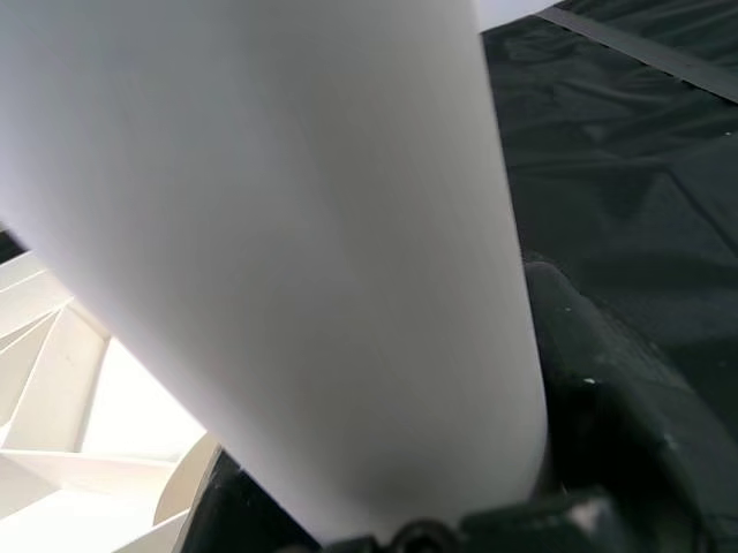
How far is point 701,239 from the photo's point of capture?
0.29 meters

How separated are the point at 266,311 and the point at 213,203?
1.3 cm

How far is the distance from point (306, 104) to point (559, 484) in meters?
0.06

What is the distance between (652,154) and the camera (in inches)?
14.95

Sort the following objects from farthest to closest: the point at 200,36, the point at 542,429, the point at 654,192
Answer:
1. the point at 654,192
2. the point at 542,429
3. the point at 200,36

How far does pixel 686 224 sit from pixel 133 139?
13.89 inches

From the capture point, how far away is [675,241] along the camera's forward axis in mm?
294

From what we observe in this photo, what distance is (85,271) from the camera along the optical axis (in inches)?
2.00

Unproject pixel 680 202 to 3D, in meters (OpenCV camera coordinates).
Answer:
(0.220, -0.049, 0.329)

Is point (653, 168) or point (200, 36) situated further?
point (653, 168)

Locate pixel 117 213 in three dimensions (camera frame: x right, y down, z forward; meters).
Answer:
(-0.024, -0.006, 0.045)

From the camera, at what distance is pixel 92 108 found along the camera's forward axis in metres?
0.04

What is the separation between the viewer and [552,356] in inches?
2.38

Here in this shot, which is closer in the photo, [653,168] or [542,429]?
[542,429]

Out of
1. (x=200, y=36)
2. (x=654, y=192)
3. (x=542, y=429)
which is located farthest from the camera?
(x=654, y=192)

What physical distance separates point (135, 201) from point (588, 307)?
61mm

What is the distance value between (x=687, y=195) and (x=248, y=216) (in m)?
0.38

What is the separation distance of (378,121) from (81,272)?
3.6 centimetres

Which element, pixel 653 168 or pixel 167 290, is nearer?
pixel 167 290

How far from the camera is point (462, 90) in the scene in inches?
2.06

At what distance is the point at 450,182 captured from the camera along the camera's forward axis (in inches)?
2.08

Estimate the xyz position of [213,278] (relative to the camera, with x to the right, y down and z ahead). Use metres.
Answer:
(-0.016, 0.001, 0.048)

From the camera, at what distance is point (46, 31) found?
0.125ft
